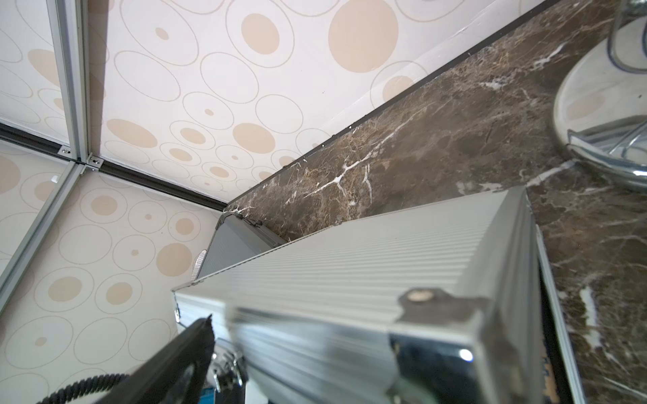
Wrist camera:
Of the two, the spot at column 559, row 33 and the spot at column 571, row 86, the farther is the spot at column 559, row 33.
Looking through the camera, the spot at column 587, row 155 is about 7.3 inches away.
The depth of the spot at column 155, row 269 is 29.0 inches.
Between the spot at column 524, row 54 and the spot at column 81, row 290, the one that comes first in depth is the spot at column 524, row 54.
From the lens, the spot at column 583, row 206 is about 7.4 inches away.
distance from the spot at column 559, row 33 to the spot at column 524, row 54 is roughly 1.2 inches
